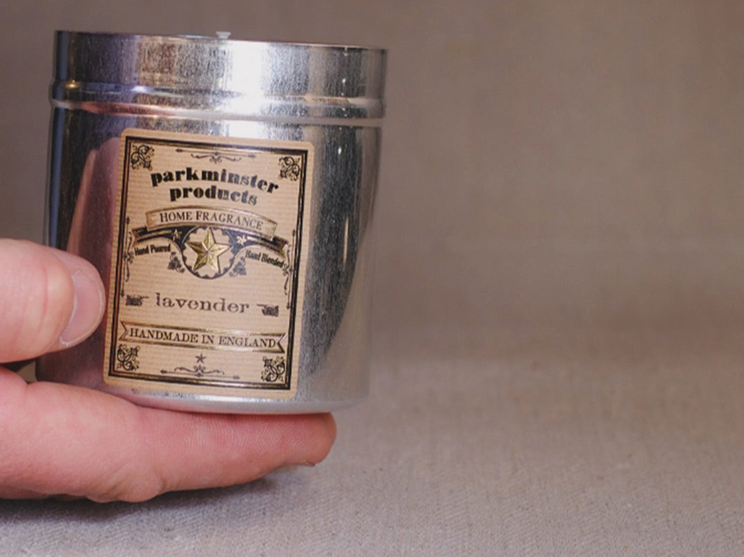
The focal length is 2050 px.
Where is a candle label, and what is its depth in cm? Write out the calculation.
Pixel: (207, 265)
Endpoints: (197, 391), (220, 139)
Apparent size = √((220 - 197)² + (391 - 139)²) = 253 px
Physical size ≈ 5.7 cm
Depth = focal length × physical size / apparent size = 2050 × 5.7 / 253 = 46.2 cm
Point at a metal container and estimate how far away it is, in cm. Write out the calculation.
Pixel: (219, 217)
Endpoints: (182, 37), (256, 410)
Apparent size = √((256 - 182)² + (410 - 37)²) = 380 px
Physical size ≈ 8.6 cm
Depth = focal length × physical size / apparent size = 2050 × 8.6 / 380 = 46.4 cm
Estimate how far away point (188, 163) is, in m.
0.459
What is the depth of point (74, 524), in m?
0.483
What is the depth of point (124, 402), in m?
0.474
